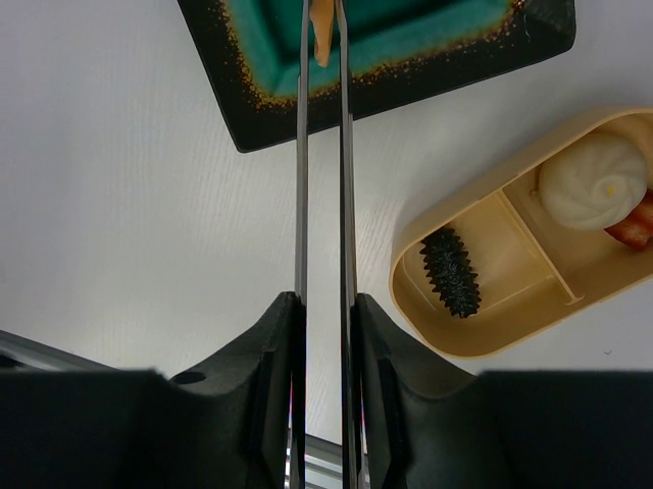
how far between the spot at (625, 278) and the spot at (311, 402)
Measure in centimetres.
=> approx. 26.8 centimetres
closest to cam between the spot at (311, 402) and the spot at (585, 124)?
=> the spot at (585, 124)
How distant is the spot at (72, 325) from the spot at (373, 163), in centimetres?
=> approx. 31.9 centimetres
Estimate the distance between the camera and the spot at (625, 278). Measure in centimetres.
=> approx. 24.6 centimetres
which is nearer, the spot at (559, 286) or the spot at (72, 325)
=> the spot at (559, 286)
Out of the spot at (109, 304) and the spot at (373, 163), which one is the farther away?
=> the spot at (109, 304)
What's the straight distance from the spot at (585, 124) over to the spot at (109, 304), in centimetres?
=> approx. 38.6 centimetres
